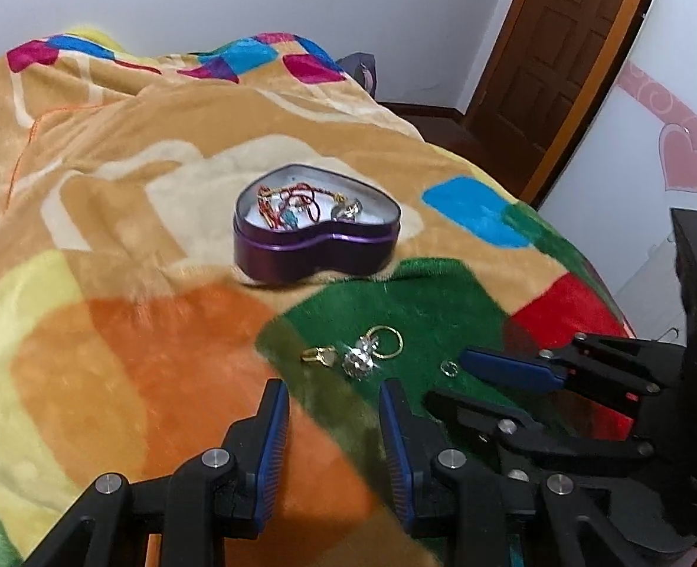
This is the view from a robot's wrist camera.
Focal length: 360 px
| the spot at (90,419) distance from lens | 0.095 m |
| the spot at (90,419)–the spot at (350,400) distance | 0.112 m |
| lens-to-spot at (321,317) distance | 0.194 m |
| camera depth of the spot at (475,101) | 1.933 m |
| camera proximity the spot at (131,434) vs the spot at (350,400) | the spot at (131,434) |
| Euclidean distance the spot at (321,317) to the spot at (545,416) | 0.140 m |
